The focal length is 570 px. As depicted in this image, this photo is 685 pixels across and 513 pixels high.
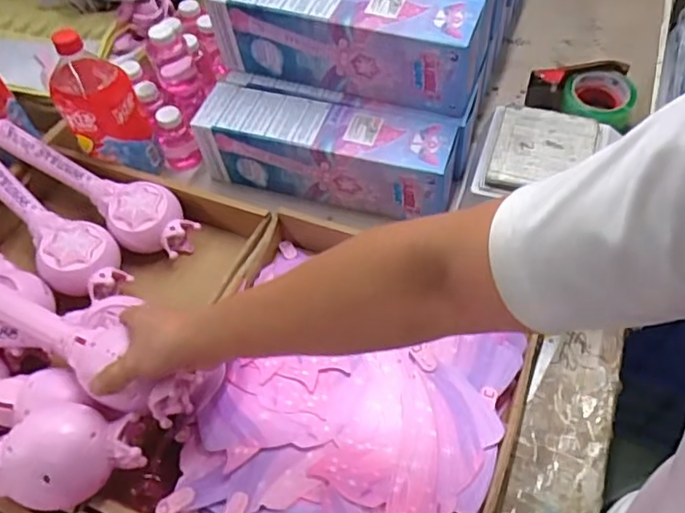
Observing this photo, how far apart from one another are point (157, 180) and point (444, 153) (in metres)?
0.38

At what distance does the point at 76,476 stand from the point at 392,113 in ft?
1.76

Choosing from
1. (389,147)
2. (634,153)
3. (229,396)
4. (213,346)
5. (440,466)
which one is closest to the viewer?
(634,153)

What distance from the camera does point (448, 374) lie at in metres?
0.59

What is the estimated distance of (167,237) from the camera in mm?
730

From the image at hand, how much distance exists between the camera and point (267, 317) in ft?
1.40

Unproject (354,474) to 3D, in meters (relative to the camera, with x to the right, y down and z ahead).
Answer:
(0.012, 0.202, 0.529)

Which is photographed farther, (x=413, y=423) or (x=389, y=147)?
(x=389, y=147)

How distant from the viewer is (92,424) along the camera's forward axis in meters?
0.52

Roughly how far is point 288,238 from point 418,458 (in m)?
0.34

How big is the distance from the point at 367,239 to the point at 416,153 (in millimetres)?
359

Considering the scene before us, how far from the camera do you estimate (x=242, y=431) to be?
0.57 m

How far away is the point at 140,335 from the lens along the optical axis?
0.48 meters

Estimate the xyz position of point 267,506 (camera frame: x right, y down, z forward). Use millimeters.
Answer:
(-67, 228, 528)

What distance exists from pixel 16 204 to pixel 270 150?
1.065ft

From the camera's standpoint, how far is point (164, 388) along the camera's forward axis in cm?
53.1

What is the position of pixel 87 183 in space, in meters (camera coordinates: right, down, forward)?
(-0.331, -0.096, 0.773)

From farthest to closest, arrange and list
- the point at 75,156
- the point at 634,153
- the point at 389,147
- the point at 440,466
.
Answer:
the point at 75,156 > the point at 389,147 > the point at 440,466 > the point at 634,153

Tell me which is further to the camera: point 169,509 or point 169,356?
point 169,509

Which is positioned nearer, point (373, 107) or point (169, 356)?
point (169, 356)

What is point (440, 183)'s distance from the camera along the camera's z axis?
69.0 centimetres

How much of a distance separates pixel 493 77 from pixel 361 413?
0.62 metres

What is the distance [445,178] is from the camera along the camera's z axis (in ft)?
2.25
